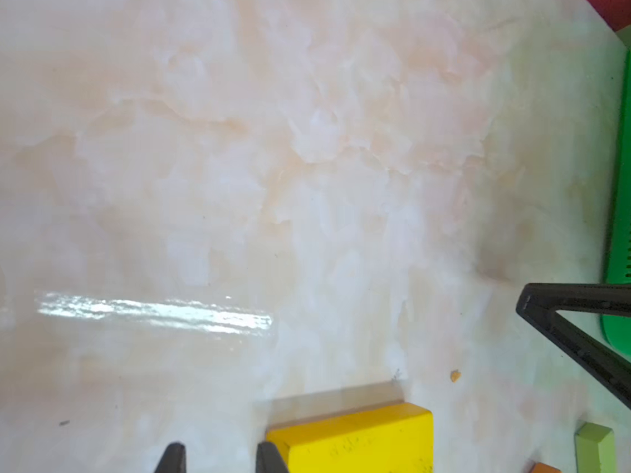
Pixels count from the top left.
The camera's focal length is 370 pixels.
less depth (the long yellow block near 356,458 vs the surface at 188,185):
surface at 188,185
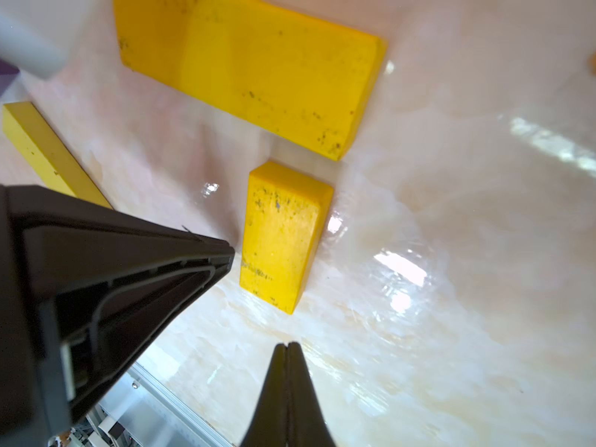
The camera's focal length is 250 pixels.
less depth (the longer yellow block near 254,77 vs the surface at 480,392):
longer yellow block near 254,77
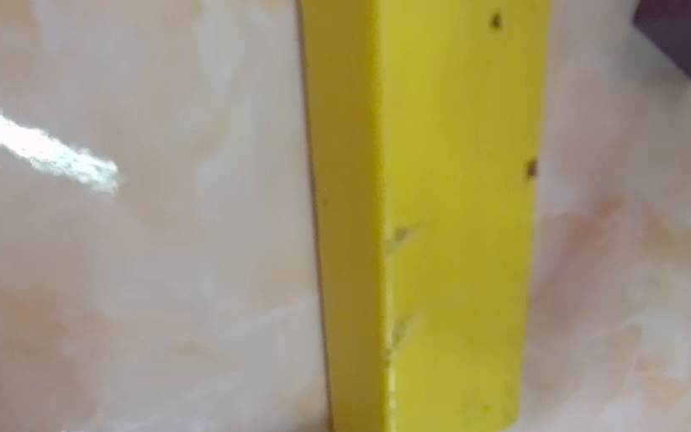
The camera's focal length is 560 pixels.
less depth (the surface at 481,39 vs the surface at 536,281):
surface at 481,39
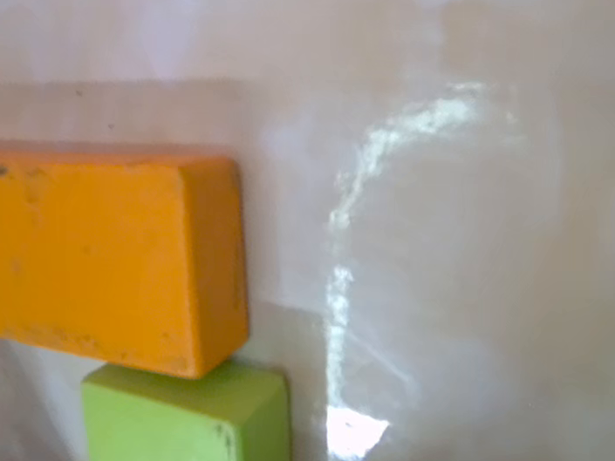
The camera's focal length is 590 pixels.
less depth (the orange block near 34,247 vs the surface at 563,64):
surface at 563,64
